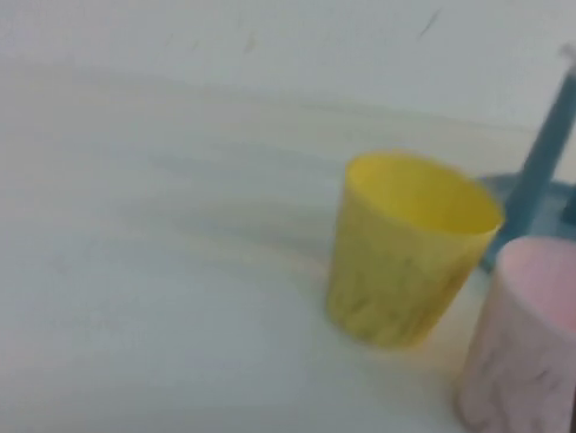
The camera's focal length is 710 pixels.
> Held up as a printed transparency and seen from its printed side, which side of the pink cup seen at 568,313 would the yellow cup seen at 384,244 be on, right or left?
Left.
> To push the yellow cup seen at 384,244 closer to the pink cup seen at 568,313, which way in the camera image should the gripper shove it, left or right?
Right.
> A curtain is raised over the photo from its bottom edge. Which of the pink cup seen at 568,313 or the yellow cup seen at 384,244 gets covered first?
The pink cup.
